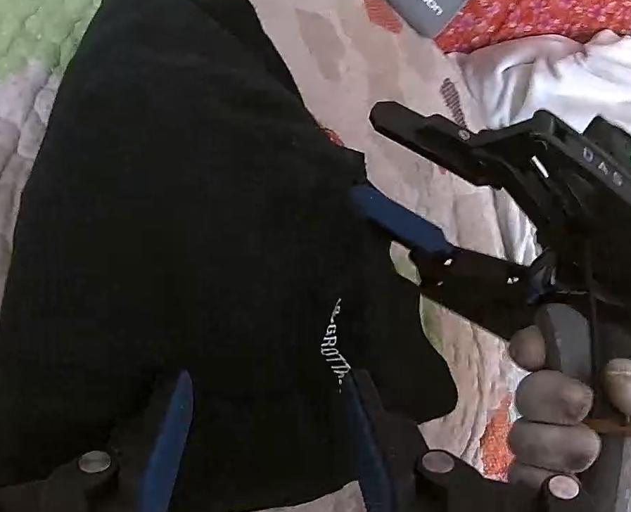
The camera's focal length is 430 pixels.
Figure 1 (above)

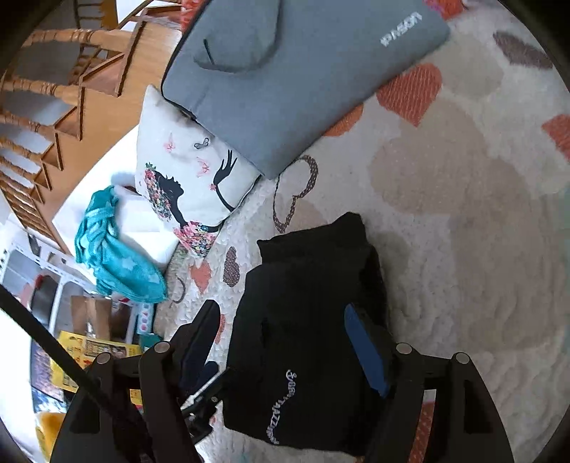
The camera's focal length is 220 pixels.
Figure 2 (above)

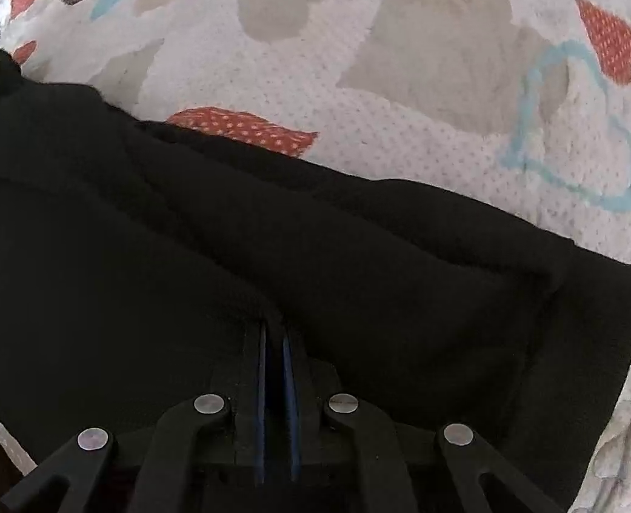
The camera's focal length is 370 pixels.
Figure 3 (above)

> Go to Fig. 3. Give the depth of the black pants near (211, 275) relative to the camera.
Approx. 0.142 meters
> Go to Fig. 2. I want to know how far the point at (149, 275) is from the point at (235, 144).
Approx. 0.611 meters
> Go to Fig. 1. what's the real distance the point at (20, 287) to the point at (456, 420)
Approx. 0.317 meters
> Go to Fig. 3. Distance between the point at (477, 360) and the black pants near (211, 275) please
Approx. 0.105 meters
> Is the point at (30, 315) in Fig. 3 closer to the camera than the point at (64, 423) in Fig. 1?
No
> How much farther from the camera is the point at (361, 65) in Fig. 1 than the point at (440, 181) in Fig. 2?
0.225 meters
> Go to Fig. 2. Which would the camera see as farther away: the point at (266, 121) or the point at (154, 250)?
The point at (154, 250)
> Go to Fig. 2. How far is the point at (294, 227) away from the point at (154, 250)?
Approx. 0.635 meters
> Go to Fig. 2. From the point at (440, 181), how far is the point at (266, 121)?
Approx. 0.252 meters
